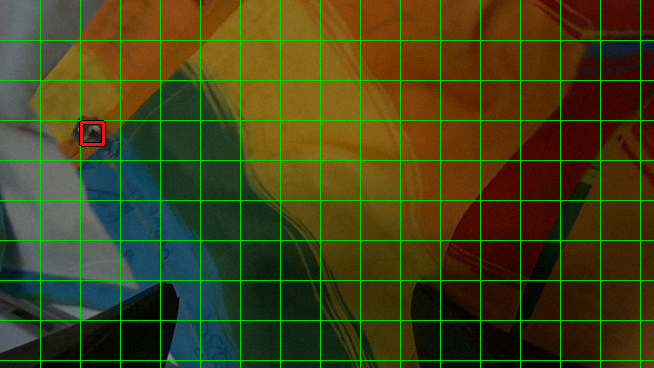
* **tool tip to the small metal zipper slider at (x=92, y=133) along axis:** 86mm
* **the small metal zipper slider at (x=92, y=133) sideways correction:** left by 96mm
